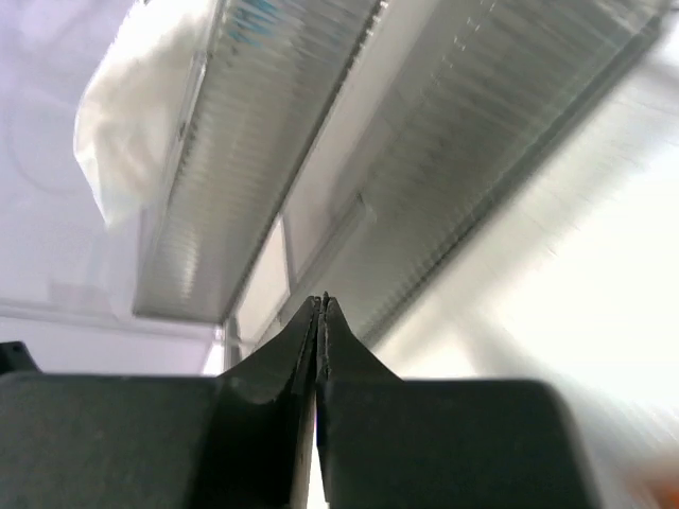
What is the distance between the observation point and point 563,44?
17.8 centimetres

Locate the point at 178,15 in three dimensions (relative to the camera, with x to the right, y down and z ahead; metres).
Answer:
(-0.062, -0.095, 0.159)

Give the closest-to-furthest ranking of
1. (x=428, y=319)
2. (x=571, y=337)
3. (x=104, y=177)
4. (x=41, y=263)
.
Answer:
(x=571, y=337) → (x=104, y=177) → (x=428, y=319) → (x=41, y=263)

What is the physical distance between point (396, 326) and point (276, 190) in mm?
134

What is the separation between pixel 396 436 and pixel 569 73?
0.212m

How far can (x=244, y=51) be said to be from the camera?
14.8 cm

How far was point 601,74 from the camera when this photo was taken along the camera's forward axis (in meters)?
0.185

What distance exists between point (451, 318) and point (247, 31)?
0.575 ft

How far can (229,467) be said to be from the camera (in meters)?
0.038

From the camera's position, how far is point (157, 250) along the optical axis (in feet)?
0.675

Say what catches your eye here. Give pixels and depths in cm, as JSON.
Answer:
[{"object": "white-blue packet", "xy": [138, 117], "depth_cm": 19.3}]

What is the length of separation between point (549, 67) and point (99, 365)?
768 millimetres

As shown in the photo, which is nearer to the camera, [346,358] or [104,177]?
[346,358]

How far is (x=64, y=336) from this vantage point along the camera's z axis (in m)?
0.649

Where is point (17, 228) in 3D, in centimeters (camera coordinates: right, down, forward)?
(-41.7, -4.2, 53.1)

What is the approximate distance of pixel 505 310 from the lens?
8.07 inches

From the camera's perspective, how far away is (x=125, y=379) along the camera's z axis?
3.4 cm
